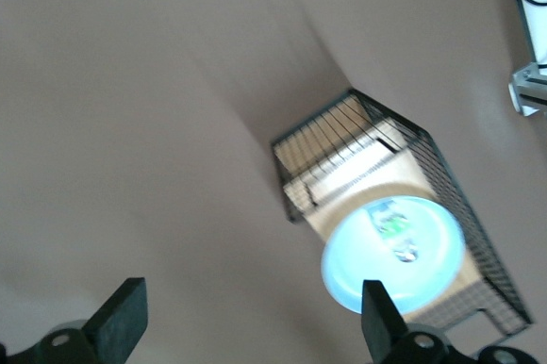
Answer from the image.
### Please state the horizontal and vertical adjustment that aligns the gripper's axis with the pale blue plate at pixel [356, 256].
Right: 11.7 cm and down: 9.3 cm.

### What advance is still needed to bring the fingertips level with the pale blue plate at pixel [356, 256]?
Around 32.0 cm.

